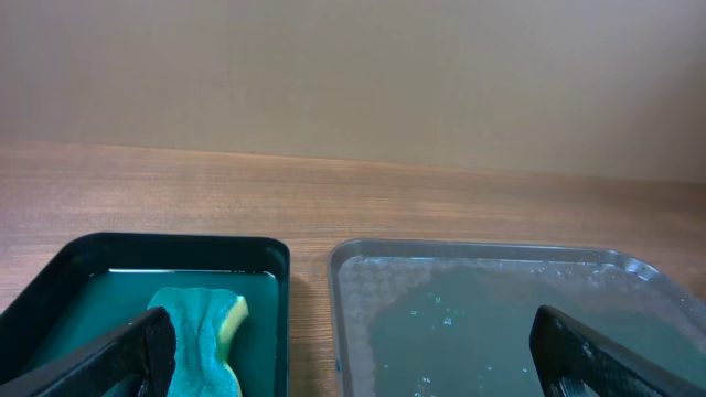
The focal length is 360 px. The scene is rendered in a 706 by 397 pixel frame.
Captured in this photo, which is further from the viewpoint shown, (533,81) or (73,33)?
(533,81)

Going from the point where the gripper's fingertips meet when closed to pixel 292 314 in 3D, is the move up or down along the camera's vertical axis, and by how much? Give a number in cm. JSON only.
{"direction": "down", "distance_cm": 6.7}

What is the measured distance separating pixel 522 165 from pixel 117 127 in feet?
2.324

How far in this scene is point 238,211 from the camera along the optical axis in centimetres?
44.1

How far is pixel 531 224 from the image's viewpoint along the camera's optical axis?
1.712ft

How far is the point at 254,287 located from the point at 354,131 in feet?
1.153

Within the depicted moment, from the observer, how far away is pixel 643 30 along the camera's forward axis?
23.26 inches

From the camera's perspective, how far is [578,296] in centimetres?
38.9

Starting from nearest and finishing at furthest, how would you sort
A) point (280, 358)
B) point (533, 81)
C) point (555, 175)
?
point (280, 358) < point (533, 81) < point (555, 175)

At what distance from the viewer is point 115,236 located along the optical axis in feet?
1.021

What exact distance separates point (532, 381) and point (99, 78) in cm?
63.7

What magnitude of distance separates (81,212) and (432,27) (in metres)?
0.523

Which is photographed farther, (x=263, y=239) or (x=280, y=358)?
(x=263, y=239)

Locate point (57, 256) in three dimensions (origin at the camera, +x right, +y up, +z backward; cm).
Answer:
(-24.0, -4.6, -28.6)

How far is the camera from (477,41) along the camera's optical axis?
0.558 metres

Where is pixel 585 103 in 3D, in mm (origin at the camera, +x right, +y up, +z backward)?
(419, 176, -645)

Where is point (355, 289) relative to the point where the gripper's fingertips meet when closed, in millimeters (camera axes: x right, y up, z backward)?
(2, -54, -253)

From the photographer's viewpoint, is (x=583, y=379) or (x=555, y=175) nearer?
(x=583, y=379)

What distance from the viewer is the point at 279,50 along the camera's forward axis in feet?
1.711

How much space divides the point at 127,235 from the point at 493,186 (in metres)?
0.537

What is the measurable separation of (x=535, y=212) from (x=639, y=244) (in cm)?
14.6

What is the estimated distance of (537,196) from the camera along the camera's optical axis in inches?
24.09

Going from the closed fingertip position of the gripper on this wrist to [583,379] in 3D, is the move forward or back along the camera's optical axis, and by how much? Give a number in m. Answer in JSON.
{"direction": "back", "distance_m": 0.020}

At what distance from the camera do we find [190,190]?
1.535 feet

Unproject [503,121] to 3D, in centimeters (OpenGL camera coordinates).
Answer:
(26.7, 13.9, -64.0)

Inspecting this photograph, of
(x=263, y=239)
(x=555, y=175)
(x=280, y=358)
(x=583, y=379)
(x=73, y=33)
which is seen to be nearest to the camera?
(x=583, y=379)

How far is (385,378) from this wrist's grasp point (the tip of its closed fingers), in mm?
204
